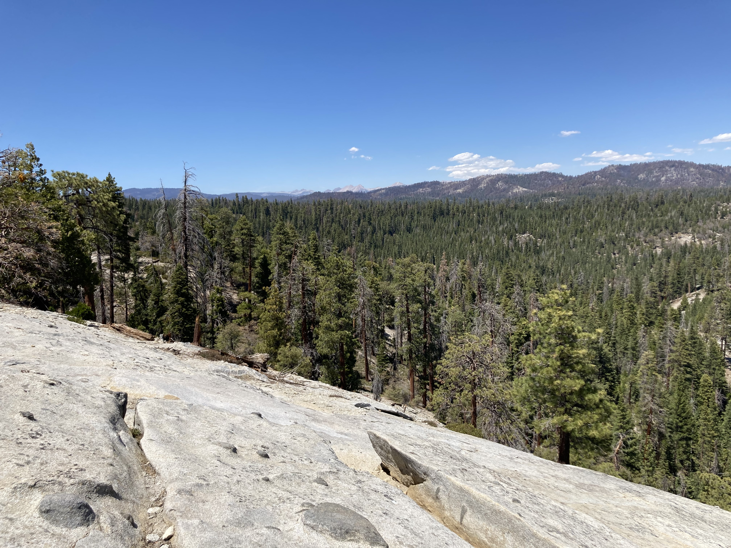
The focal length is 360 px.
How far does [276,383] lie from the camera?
13.4 m

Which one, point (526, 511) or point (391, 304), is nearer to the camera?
point (526, 511)

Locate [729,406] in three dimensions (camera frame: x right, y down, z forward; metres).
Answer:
(53.49, 19.56, 52.91)

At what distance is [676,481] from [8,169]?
70934 mm

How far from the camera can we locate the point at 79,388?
688 cm

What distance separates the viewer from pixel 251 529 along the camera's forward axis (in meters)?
4.23

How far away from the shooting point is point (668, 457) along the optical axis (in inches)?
1853

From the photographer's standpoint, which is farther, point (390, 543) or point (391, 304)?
point (391, 304)

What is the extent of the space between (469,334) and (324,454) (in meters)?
15.9

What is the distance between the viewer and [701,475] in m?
33.9

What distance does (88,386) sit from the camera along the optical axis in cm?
745

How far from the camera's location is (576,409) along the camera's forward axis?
1628cm

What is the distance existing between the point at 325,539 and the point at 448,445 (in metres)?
4.96

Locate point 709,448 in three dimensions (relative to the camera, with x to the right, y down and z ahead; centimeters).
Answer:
(4688, 2384, 4903)

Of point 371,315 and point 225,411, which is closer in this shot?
point 225,411

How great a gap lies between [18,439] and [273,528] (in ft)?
11.6

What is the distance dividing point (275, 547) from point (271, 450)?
2.90m

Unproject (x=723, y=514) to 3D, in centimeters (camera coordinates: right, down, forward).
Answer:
(736, 496, 740)

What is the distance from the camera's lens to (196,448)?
609cm

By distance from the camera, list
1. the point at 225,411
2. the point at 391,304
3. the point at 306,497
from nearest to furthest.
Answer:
the point at 306,497 < the point at 225,411 < the point at 391,304

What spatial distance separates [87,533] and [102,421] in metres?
2.82

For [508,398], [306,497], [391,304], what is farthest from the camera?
[391,304]

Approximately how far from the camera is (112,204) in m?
22.5
